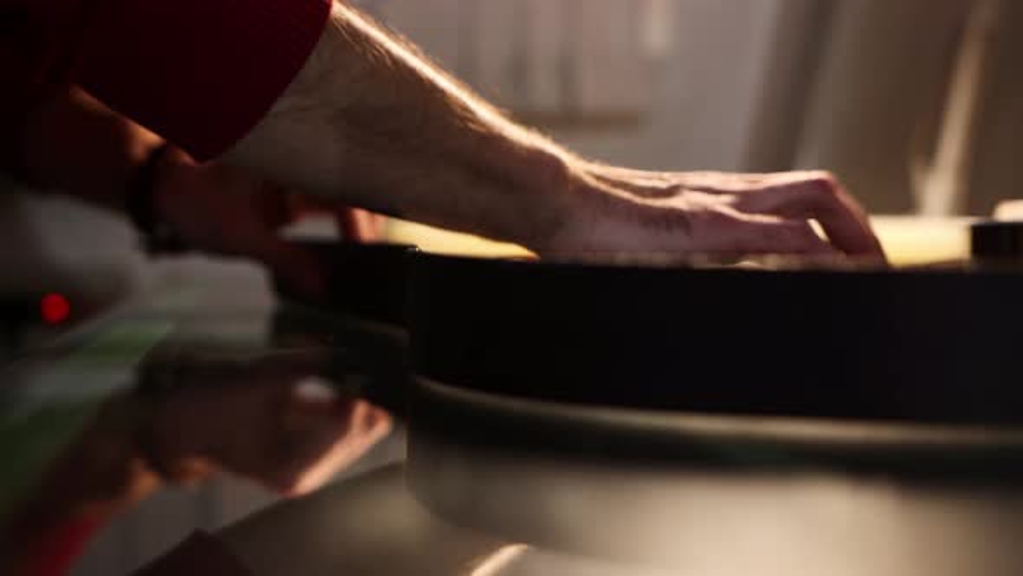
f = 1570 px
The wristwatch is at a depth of 100cm.
